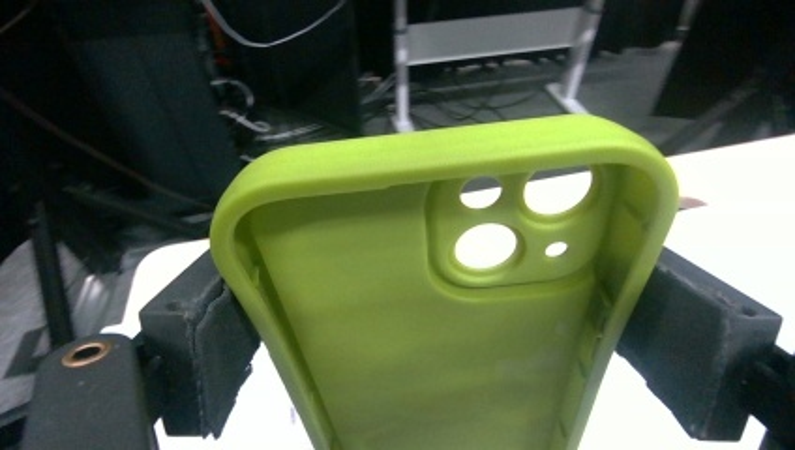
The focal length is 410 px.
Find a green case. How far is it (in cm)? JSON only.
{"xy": [439, 355], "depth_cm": 8.9}
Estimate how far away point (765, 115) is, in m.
1.279
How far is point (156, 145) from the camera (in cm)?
111.3
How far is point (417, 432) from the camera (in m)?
0.108
